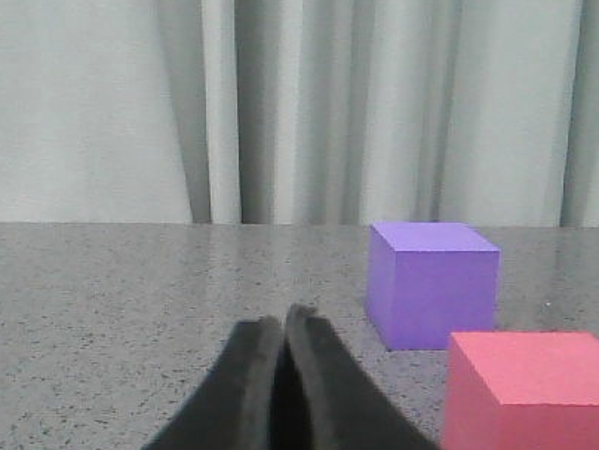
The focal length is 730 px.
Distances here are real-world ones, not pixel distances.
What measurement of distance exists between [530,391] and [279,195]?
449mm

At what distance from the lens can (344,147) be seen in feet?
2.289

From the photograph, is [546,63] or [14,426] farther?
[546,63]

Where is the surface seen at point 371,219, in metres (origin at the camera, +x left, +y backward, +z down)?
(-0.069, -0.695, -0.006)

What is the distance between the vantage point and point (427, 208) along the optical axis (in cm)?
72.4

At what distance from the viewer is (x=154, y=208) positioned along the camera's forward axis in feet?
2.186

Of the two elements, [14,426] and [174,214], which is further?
[174,214]

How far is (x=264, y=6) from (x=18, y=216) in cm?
29.4

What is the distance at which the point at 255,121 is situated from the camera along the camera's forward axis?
2.212 feet

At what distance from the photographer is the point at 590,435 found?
0.253 meters

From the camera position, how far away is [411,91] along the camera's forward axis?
663 mm

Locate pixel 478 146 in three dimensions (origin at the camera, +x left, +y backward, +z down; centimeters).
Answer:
(-17.1, -70.1, -7.6)

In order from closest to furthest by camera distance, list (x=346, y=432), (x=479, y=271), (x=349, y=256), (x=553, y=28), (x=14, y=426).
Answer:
1. (x=346, y=432)
2. (x=14, y=426)
3. (x=479, y=271)
4. (x=349, y=256)
5. (x=553, y=28)

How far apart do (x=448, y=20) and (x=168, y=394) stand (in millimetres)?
462

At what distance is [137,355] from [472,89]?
1.414 feet

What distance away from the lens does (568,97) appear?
677mm

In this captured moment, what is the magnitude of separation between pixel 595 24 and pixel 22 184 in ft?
1.798

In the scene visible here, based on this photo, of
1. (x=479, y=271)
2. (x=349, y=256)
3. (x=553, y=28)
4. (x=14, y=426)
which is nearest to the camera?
(x=14, y=426)

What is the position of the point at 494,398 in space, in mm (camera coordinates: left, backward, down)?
(-67, -254, 59)

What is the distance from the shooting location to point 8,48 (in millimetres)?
621

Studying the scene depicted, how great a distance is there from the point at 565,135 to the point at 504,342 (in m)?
0.445

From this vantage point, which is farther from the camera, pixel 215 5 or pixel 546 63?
pixel 546 63

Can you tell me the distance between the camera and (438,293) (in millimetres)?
417
